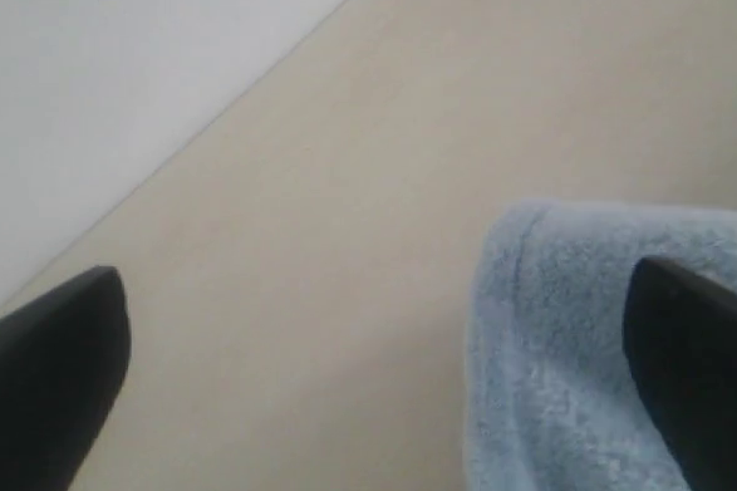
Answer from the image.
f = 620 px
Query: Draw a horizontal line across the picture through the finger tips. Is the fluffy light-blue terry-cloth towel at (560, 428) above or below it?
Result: Below.
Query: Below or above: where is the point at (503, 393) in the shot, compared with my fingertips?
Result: Below.
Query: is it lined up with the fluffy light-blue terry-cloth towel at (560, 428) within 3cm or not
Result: No.
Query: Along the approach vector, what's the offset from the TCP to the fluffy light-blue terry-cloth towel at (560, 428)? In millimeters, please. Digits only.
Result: 35
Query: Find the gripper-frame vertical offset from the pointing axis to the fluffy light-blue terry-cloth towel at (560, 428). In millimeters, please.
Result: 56 down
